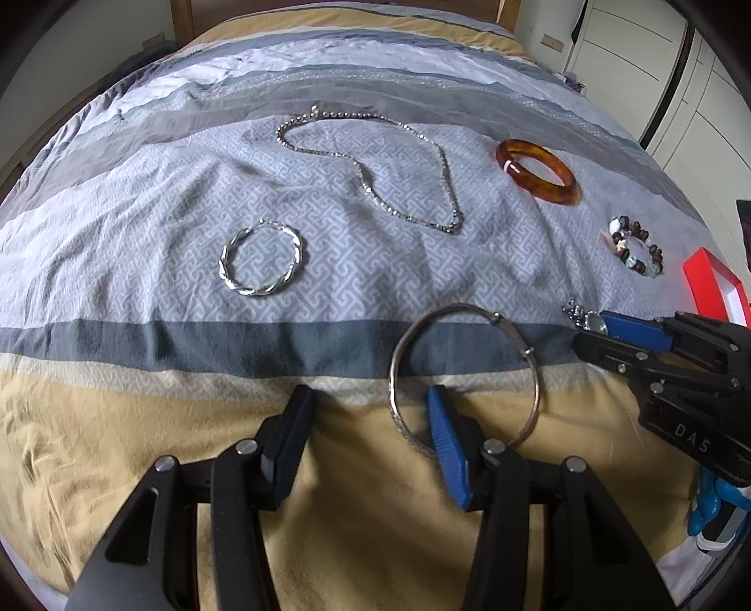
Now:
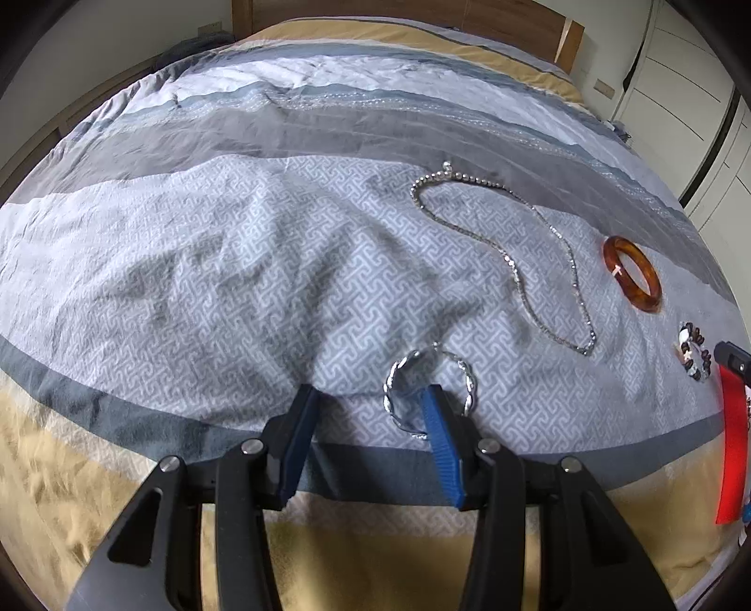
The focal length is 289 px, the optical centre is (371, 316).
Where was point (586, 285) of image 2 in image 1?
[461, 176]
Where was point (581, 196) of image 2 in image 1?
[477, 115]
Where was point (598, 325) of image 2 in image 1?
[467, 205]
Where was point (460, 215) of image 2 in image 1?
[319, 141]
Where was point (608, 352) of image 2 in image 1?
[485, 230]
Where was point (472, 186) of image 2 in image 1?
[340, 120]
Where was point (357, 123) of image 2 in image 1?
[256, 97]
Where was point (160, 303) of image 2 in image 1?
[91, 251]
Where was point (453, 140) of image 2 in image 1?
[337, 90]
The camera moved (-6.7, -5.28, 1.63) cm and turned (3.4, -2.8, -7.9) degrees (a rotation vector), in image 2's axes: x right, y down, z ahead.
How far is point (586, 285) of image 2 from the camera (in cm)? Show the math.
Match in image 1: (461, 176)
Lens distortion: too large to triangulate
Depth ~ 15.4 cm
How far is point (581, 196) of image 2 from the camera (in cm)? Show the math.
Match in image 1: (477, 115)
Lens distortion: too large to triangulate
Depth ~ 21.8 cm
